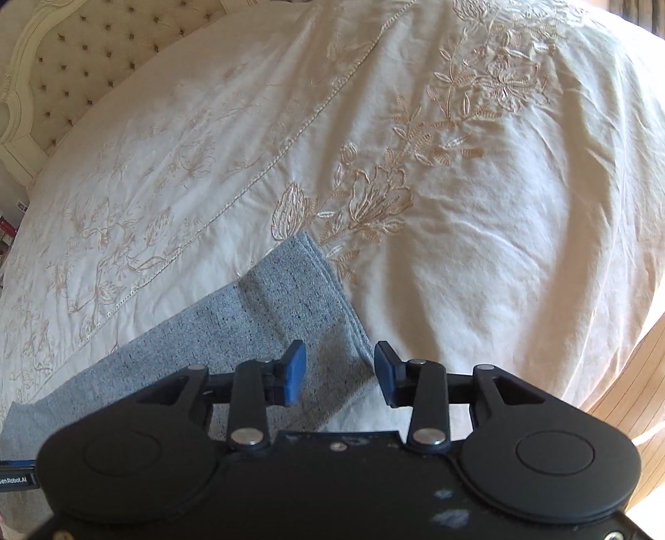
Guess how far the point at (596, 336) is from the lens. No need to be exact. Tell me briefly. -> Its depth is about 6 inches.
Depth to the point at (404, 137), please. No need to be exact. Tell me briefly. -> It's about 9 inches away.
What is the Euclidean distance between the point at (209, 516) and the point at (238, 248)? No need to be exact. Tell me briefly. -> My estimate is 11 inches.
